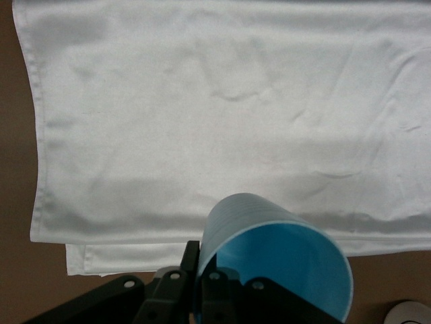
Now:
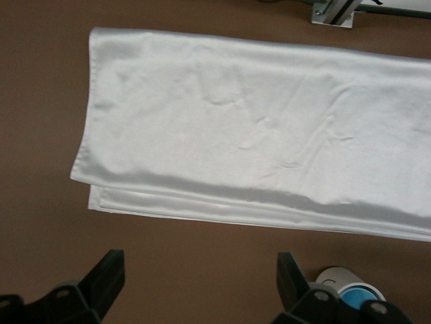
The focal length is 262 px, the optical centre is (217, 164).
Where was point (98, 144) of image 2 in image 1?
[64, 181]
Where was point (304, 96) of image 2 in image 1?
[355, 76]
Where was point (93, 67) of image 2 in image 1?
[31, 63]
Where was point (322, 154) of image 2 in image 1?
[382, 155]
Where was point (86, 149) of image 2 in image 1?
[47, 192]
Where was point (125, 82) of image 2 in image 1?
[89, 81]
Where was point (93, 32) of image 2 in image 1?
[17, 3]
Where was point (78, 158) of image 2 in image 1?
[37, 209]
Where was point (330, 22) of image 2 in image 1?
out of view
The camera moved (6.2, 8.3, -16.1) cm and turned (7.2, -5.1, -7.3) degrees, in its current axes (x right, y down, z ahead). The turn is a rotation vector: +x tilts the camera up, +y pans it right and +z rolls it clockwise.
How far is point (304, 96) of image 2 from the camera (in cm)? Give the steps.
Same point in image 1: (355, 76)
Lens distortion: small
Corrected for the turn = (355, 76) rotated by (-7.2, 5.1, 7.3) degrees = (390, 127)
Parallax in x = 390 - 304 = 86 px
Pixels from centre = 390 - 217 = 173 px
Depth = (focal length * move right - pixels from centre * move ahead) / parallax = (262 * 6.2 - 173 * (-16.1)) / 86 = (1624.4 - (-2785.3)) / 86 = 4409.7 / 86 = 51.3 cm
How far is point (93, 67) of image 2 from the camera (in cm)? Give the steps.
Same point in image 1: (31, 63)
Lens distortion: small
Corrected for the turn = (31, 63) rotated by (-7.2, 5.1, 7.3) degrees = (82, 84)
Parallax in y = 84 - 67 = 17 px
Pixels from centre = 84 - 164 = -80 px
Depth = (focal length * move down - pixels from centre * move ahead) / parallax = (262 * 8.3 - (-80) * (-16.1)) / 17 = (2174.6 - 1288) / 17 = 886.6 / 17 = 52.2 cm
